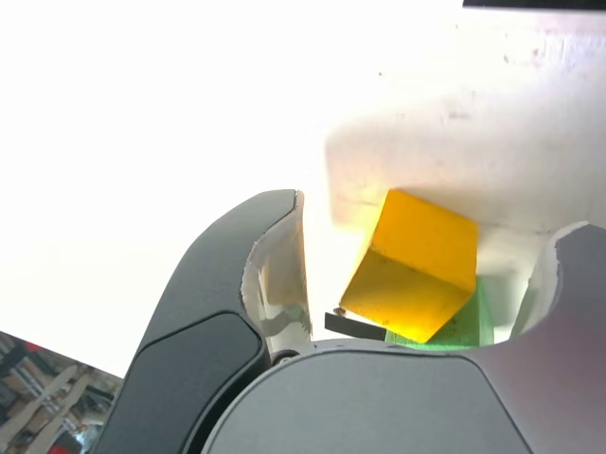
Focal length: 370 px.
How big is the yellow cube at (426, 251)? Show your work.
Physical size ≈ 5.5 cm
Endpoints: (392, 330), (445, 209)
Apparent size = √((445 - 392)² + (330 - 209)²) = 132 px
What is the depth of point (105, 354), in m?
0.474
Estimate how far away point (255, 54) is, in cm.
14.2
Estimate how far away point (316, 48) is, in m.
0.132
